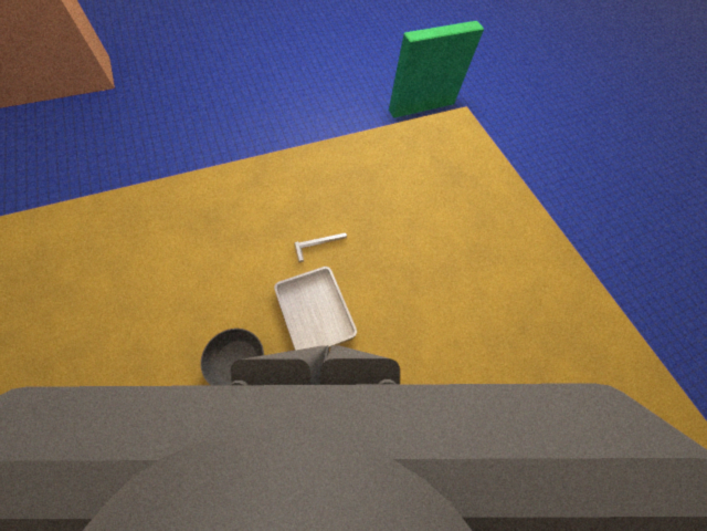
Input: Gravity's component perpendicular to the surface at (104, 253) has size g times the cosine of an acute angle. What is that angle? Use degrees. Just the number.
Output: 0
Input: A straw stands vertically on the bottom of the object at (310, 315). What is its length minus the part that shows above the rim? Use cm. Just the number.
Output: 1.2
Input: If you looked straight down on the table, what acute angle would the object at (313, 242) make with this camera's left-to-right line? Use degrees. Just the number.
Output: 16
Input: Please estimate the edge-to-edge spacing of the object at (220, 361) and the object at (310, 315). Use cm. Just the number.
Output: 3.7
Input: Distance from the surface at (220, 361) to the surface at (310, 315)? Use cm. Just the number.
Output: 12.7
